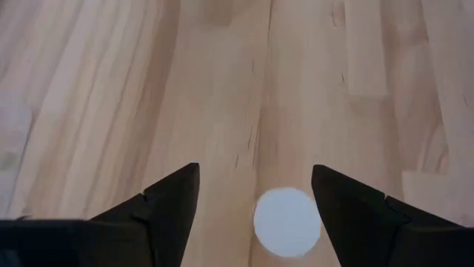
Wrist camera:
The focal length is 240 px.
distance camera to the white cap at (287, 221): 6 inches
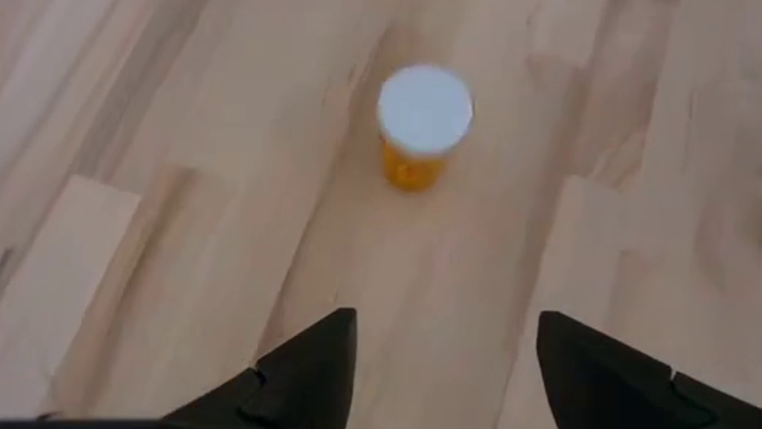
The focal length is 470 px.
distance camera to the bottle: 9 inches
